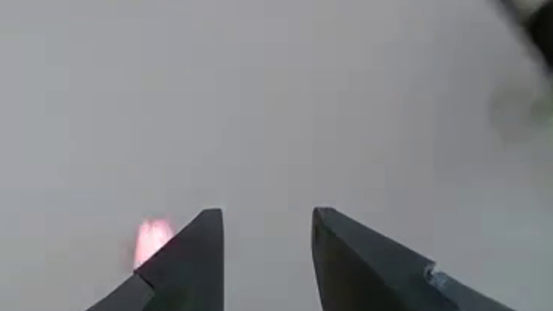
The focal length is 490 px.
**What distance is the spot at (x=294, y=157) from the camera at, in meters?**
0.437 m

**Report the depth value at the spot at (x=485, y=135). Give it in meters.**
0.522 m

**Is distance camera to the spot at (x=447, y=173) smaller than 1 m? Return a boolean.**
true

